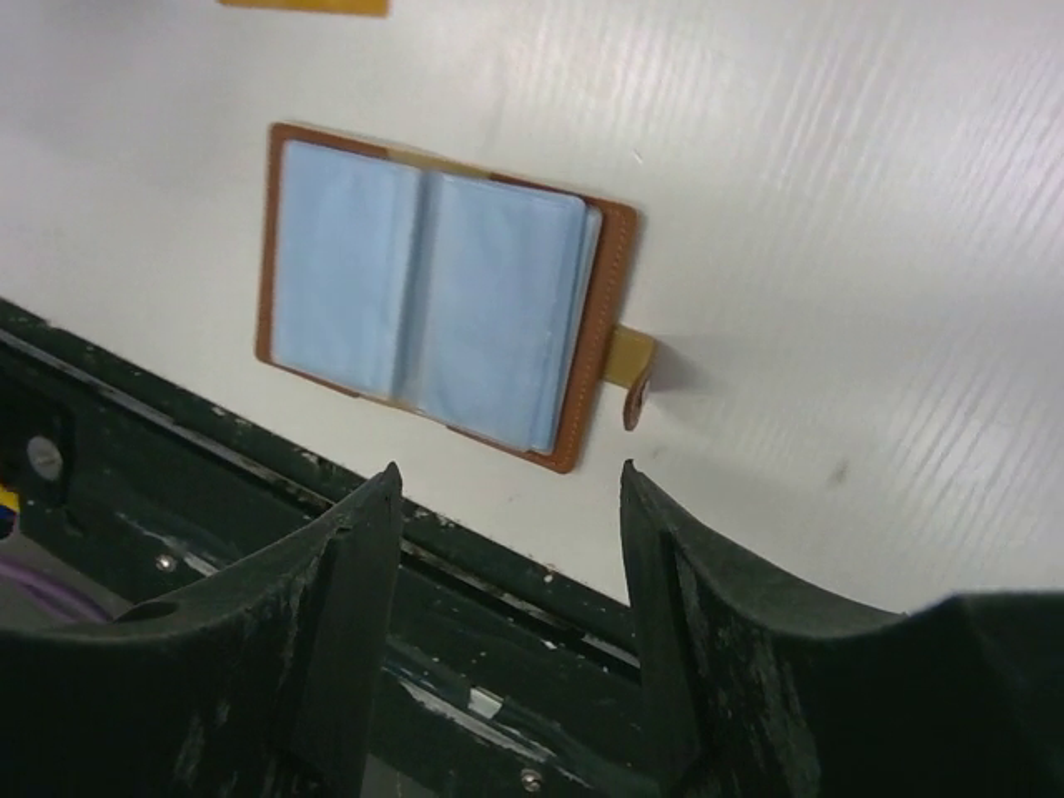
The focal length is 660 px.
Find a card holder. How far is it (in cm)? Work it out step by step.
Position in the image: (463, 283)
Endpoints: (409, 410), (470, 166)
Span in pixels = sqrt((470 - 409)^2 + (410 - 166)^2) = 252 px
Physical span ≈ 10.1 cm
Distance from the camera = focal length * physical span / span in pixels = 660 * 10.1 / 252 = 26.5 cm
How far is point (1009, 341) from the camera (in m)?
0.192
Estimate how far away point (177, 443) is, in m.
0.353
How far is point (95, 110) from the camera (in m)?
0.311
